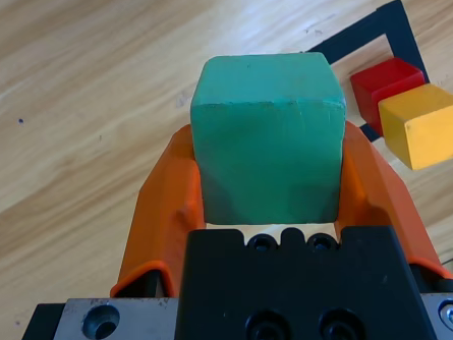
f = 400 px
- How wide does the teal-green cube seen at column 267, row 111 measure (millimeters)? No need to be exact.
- Roughly 42 mm.
